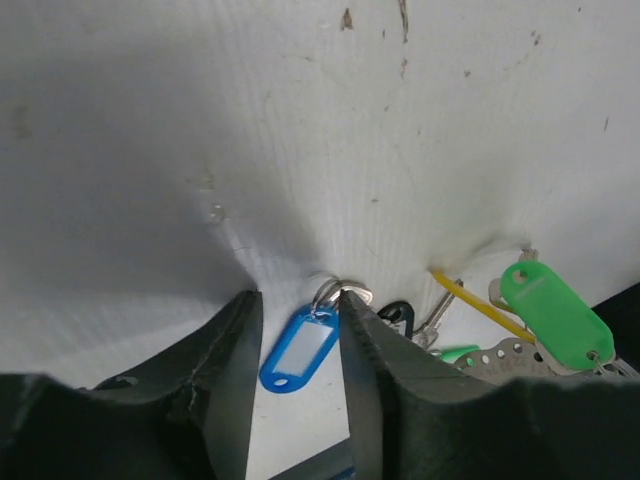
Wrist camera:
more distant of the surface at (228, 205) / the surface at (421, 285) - the surface at (421, 285)
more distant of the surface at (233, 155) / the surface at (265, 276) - the surface at (265, 276)
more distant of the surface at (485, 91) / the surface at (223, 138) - the surface at (485, 91)
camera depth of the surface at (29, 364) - 0.12 metres
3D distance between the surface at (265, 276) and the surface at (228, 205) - 0.03 metres
